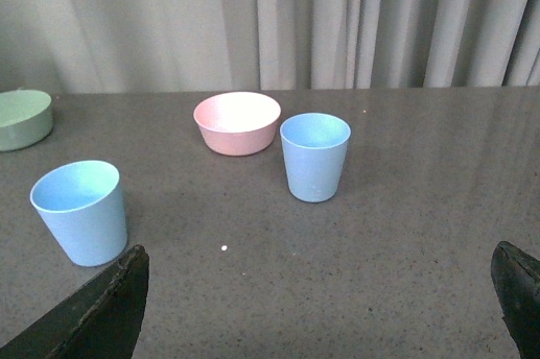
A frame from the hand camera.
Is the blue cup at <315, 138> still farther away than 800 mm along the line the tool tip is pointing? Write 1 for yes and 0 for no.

0

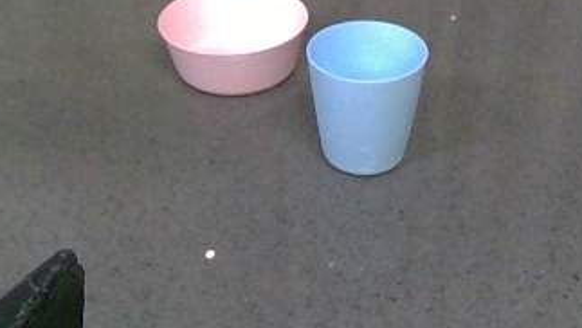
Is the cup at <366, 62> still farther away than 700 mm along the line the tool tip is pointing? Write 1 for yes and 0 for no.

0

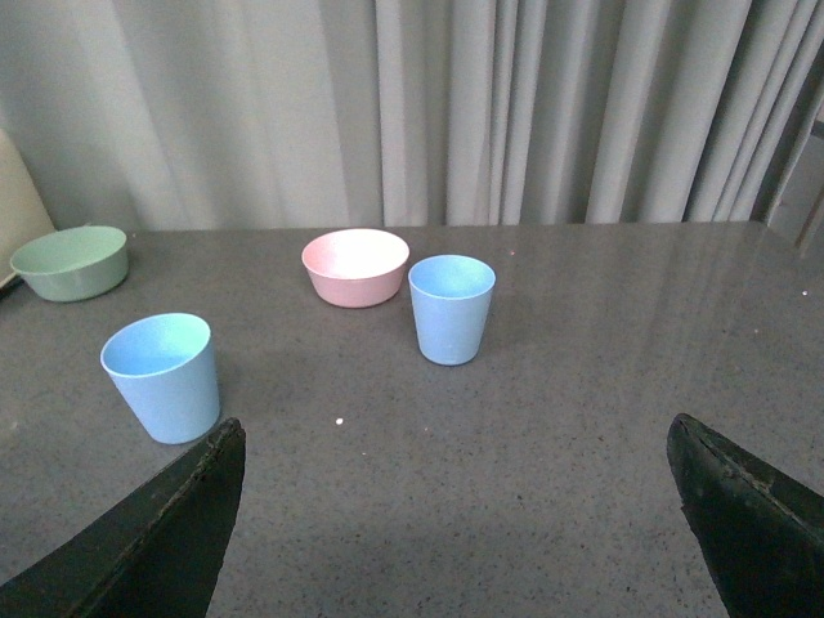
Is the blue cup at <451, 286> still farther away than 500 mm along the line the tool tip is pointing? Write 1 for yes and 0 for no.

0

